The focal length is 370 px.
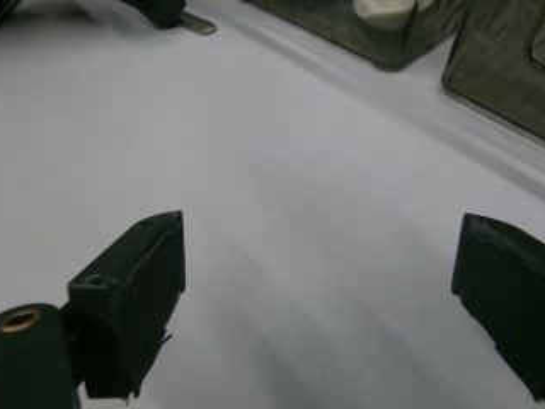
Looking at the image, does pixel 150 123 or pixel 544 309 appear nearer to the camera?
pixel 544 309

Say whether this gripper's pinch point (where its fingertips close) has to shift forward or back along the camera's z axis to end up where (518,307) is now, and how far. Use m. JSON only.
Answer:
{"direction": "back", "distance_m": 0.039}

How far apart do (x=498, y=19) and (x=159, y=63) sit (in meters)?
0.185

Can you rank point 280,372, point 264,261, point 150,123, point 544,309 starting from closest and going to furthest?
point 544,309
point 280,372
point 264,261
point 150,123

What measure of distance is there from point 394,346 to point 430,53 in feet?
0.577

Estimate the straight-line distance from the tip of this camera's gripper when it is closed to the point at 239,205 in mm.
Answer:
54

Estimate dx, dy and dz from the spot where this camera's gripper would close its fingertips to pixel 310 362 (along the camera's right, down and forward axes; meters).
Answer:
(0.000, 0.044, 0.005)

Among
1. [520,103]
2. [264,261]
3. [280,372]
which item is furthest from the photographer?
[520,103]

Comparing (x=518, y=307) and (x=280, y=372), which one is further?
(x=280, y=372)

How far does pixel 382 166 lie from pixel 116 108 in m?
0.147

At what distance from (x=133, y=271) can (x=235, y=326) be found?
67mm

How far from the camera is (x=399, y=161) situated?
0.547ft

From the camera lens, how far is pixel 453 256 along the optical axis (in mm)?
135

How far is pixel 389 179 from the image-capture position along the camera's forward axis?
0.160 m

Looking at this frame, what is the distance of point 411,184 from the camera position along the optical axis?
0.518 ft

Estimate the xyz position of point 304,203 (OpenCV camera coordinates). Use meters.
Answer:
(0.013, 0.000, 0.156)

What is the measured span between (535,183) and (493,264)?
9.8 cm

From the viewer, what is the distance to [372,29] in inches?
7.81

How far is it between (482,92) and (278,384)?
6.30 inches

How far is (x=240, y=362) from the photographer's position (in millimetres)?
119

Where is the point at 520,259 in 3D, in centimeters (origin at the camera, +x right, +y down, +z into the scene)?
(5.0, 1.1, 7.2)

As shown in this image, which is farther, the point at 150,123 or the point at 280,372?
the point at 150,123

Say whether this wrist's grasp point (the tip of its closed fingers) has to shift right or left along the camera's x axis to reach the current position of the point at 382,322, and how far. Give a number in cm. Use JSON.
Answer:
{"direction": "right", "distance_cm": 2.5}

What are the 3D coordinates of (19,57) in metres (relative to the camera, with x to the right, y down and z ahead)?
(-0.170, -0.099, 0.251)

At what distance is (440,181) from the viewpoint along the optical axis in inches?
6.19

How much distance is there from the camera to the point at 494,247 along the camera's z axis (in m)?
0.080

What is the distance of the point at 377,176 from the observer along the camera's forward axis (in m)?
0.162
